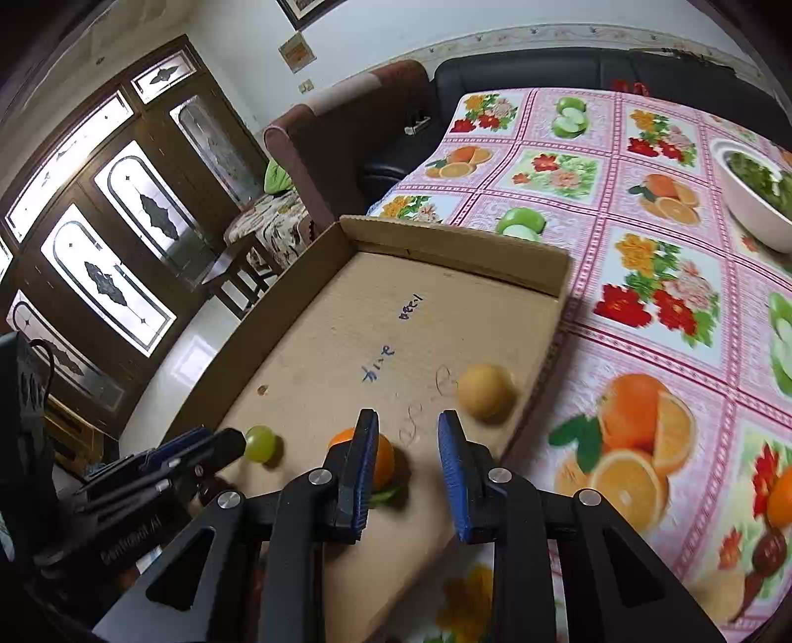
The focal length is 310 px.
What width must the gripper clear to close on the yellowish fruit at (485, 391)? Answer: A grasp on the yellowish fruit at (485, 391) requires a jaw opening of about 2.8cm.
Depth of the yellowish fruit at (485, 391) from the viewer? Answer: The range from the camera to the yellowish fruit at (485, 391) is 14.1cm.
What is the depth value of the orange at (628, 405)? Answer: The depth of the orange at (628, 405) is 12.6cm.
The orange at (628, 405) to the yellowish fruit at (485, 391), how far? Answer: The direct distance between the orange at (628, 405) and the yellowish fruit at (485, 391) works out to 8.1cm.
